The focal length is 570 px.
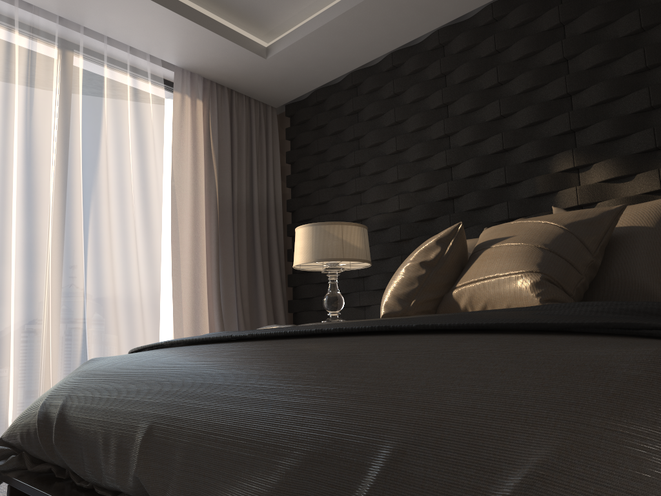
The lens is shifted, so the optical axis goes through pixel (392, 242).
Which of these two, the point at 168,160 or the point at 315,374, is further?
the point at 168,160

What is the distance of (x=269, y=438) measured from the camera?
0.86 m

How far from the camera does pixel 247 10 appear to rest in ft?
11.9

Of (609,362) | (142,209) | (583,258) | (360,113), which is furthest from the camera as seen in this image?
(360,113)

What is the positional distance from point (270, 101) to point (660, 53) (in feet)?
9.74

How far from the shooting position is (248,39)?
378 cm

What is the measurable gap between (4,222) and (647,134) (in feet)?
10.6

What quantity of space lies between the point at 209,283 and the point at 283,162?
1.31 metres

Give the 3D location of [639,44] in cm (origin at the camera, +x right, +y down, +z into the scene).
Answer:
(120, -96, 276)

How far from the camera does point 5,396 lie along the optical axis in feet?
9.20

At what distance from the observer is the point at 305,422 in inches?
32.7

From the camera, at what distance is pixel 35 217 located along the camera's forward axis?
305 cm

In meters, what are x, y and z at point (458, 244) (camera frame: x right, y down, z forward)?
(0.24, 0.01, 2.10)

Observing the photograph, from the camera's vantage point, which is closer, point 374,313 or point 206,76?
point 374,313

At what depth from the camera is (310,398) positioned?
86 cm

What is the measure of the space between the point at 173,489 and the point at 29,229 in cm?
262

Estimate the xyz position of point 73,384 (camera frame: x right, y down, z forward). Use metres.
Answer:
(-0.86, 0.38, 1.53)

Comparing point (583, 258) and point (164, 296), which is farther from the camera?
point (164, 296)

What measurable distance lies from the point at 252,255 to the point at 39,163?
1.58 m

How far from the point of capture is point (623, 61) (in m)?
2.79

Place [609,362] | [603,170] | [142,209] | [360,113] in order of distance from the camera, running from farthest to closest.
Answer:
[360,113], [142,209], [603,170], [609,362]

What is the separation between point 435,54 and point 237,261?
199cm

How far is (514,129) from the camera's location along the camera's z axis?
316 cm
